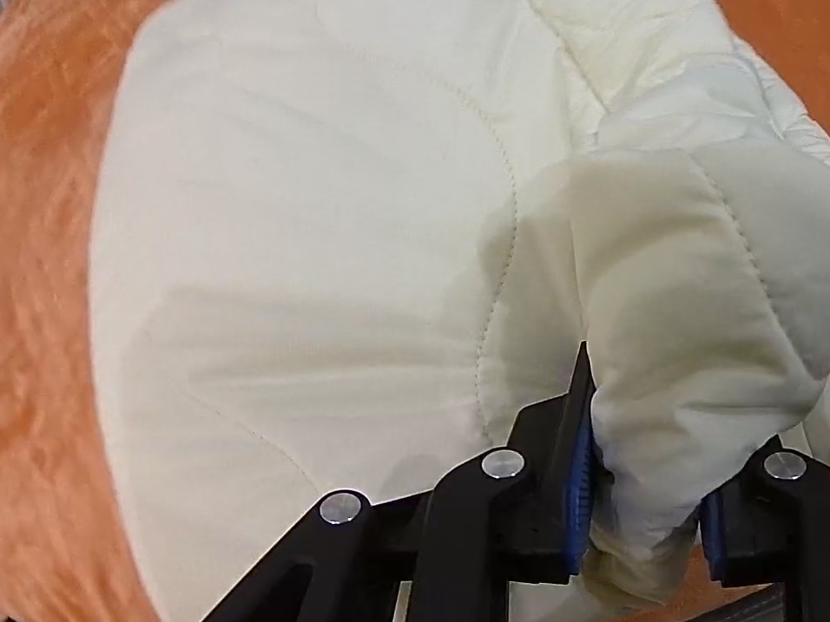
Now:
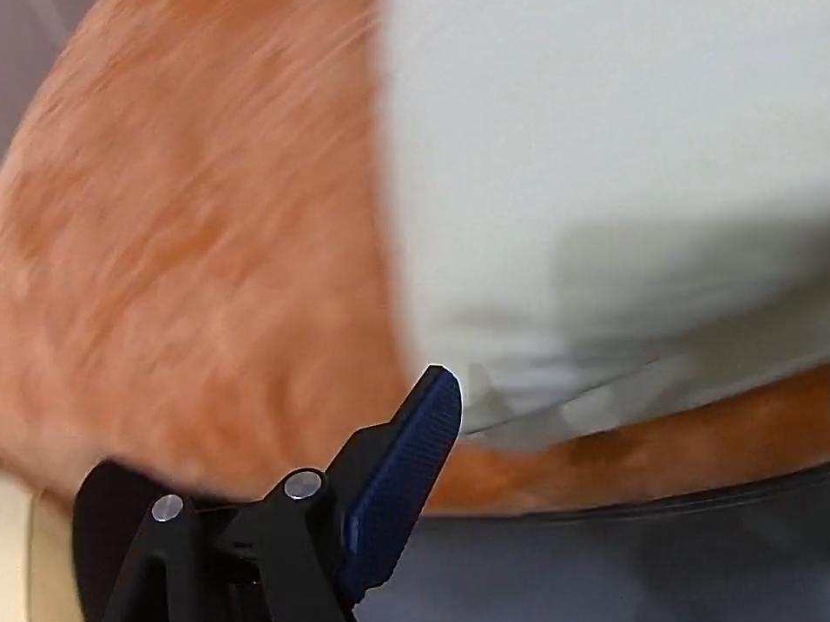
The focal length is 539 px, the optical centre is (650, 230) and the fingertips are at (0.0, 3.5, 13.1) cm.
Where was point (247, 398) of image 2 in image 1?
[84, 586]
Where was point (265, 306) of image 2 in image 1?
[76, 499]
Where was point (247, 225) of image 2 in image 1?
[51, 410]
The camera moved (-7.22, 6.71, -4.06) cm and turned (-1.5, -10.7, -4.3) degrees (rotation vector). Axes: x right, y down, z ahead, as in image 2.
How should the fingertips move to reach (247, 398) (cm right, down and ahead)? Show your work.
Same point in image 1: (84, 586)
Lens distortion: too large to triangulate
Depth ≈ 17.9 cm
Right of the camera ≈ -17.7 cm
Down from the camera ≈ 7.4 cm
From the fingertips = (right, down, depth) − fingertips = (-17.7, 7.4, 17.9) − (0.0, 3.5, 13.1) = (-17.7, 3.9, 4.8) cm
Is that point where the fingertips would close? no
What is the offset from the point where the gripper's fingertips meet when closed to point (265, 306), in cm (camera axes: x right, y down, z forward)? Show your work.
Same point in image 1: (76, 499)
Lens distortion: too large to triangulate
Depth ≈ 20.1 cm
Right of the camera ≈ -17.9 cm
Down from the camera ≈ 3.5 cm
From the fingertips = (right, down, depth) − fingertips = (-17.9, 3.5, 20.1) − (0.0, 3.5, 13.1) = (-17.9, 0.0, 7.0) cm
Is that point where the fingertips would close? no
